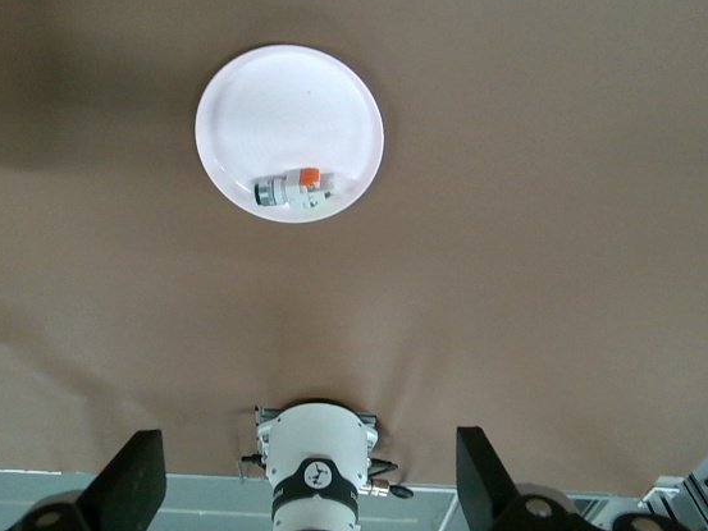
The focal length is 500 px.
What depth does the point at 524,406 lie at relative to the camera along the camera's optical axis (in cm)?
77.1

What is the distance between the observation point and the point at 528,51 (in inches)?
17.96

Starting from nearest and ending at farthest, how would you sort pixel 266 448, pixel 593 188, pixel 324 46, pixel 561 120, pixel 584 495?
pixel 324 46 → pixel 561 120 → pixel 593 188 → pixel 266 448 → pixel 584 495

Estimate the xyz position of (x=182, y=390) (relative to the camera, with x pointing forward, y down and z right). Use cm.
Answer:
(73.4, 18.7, -25.6)

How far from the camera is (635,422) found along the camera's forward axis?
0.801m

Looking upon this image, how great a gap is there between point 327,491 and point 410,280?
30.0cm

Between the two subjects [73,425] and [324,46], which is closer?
[324,46]

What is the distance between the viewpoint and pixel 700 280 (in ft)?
2.056

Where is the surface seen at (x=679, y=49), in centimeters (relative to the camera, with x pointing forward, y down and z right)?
(45.7, -20.0, 30.1)

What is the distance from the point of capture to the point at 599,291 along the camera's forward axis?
2.079 ft

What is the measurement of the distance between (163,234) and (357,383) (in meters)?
0.348

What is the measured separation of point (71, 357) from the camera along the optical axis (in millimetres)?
688

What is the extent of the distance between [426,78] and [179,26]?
231 millimetres

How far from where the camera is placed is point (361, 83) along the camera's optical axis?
0.457 m

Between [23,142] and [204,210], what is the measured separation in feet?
0.630

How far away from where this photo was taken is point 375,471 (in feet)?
2.768

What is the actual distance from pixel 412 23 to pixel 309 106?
0.121 meters

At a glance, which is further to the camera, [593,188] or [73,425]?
[73,425]

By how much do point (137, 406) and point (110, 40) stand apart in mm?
539

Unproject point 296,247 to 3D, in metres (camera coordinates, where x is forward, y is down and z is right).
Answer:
(0.583, -0.021, -0.068)

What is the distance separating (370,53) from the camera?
453 mm

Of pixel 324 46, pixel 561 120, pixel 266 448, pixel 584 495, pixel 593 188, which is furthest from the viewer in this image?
pixel 584 495

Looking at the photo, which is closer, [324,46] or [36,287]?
[324,46]
